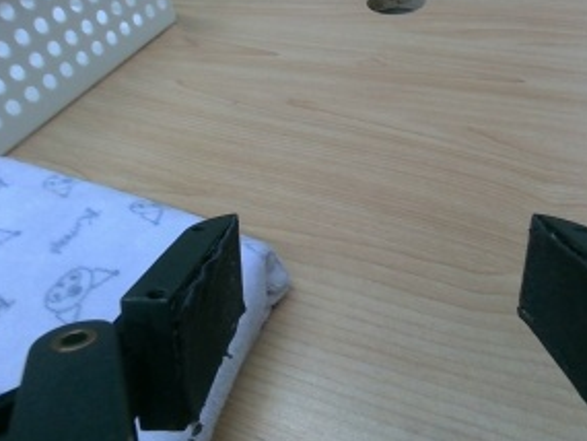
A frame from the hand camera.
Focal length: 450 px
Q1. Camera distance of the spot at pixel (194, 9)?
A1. The camera is 41.1 cm from the spot at pixel (194, 9).

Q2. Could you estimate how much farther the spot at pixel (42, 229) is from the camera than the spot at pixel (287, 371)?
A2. The gap is 3.9 cm.

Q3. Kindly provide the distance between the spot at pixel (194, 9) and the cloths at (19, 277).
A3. About 30.3 cm apart.

